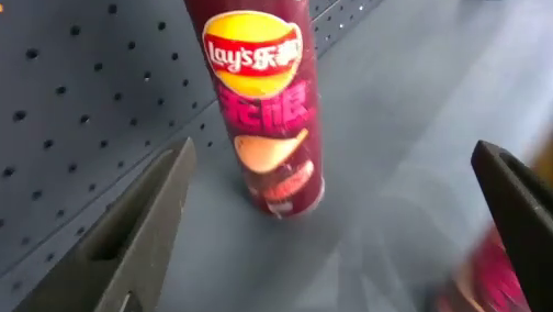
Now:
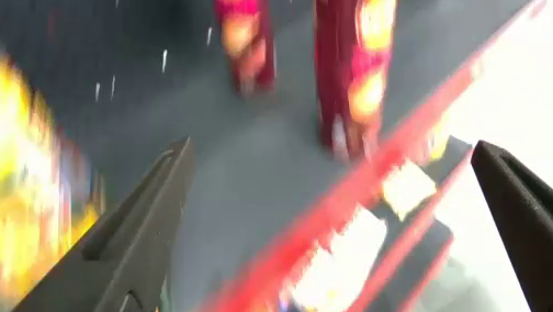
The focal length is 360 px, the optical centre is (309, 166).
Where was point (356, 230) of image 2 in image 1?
hidden
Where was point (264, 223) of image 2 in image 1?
out of view
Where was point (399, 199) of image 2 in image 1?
hidden
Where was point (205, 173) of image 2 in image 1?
out of view
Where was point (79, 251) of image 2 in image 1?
on the gripper
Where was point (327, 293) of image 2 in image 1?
out of view
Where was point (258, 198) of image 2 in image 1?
out of view
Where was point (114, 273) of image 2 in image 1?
on the gripper
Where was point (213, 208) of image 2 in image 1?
out of view
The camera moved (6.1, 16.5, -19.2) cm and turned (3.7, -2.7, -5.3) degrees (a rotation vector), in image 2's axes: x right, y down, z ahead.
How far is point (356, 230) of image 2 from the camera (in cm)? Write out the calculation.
In image 1: hidden, so can't triangulate
Estimated depth: about 77.6 cm
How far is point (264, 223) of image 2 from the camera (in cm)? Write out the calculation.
In image 1: out of view, so can't triangulate
Estimated depth: about 33.8 cm
